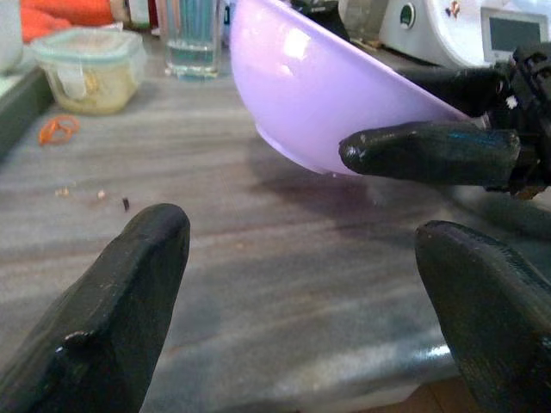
> Depth check: is point [176, 267] in front of point [355, 98] from the camera's point of view?
yes
> Which is at a greater distance from the camera, point [15, 185] or point [35, 135]? Tell me briefly.
Point [35, 135] is further.
> Work out how far point [124, 43] is from the camera's viewpoint. Tell me briefly.
I'd say 28.4 centimetres.
> How long would a straight line from point [448, 131] to point [355, 98] be? Tell me briefly.
Around 3.7 centimetres.
> What depth does the camera see point [448, 131] at? Tell me briefly.
13.2 centimetres or so.
